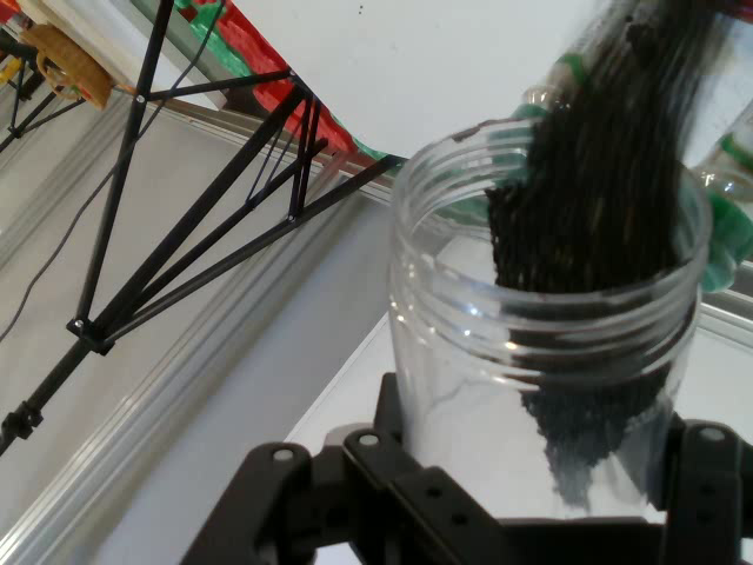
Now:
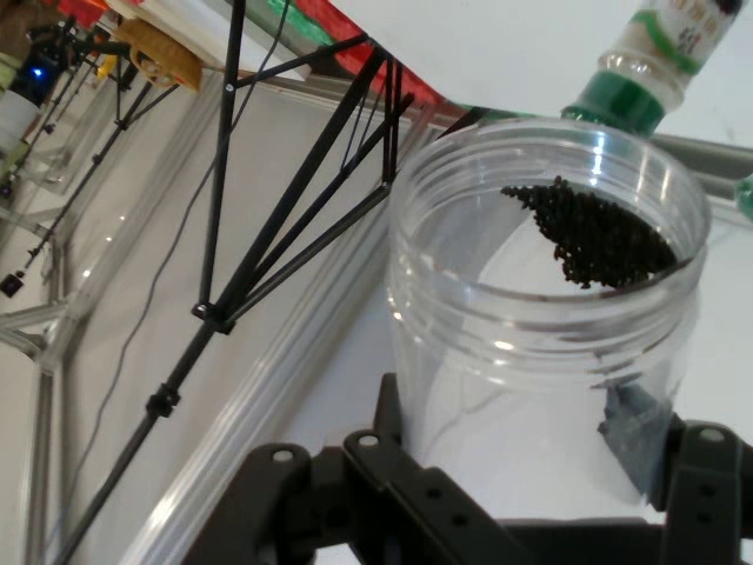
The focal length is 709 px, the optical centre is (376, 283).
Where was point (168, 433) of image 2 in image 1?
[21, 462]
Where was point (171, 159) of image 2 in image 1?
[64, 175]
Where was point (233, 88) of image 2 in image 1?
[144, 100]
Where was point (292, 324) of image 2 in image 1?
[176, 353]
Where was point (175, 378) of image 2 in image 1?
[39, 397]
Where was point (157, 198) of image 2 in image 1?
[42, 213]
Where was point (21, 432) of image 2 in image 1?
out of view
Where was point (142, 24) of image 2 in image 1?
[54, 30]
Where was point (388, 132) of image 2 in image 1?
[299, 171]
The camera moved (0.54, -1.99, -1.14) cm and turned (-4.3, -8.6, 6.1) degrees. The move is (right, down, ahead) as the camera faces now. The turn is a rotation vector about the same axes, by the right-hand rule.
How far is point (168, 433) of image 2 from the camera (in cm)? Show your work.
Same point in image 1: (21, 462)
Lens distortion: small
With the camera's turn undone = (21, 462) rotated by (4.3, 8.6, -6.1) degrees = (166, 426)
Parallax in y = 426 − 433 = -7 px, too small to triangulate
Depth by eye ≈ 149.6 cm
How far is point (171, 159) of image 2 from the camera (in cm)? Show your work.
Same point in image 1: (64, 175)
Lens distortion: small
With the camera's turn undone = (64, 175) rotated by (4.3, 8.6, -6.1) degrees = (169, 154)
Parallax in y = 154 − 159 = -5 px, too small to triangulate
Depth by eye ≈ 274.2 cm
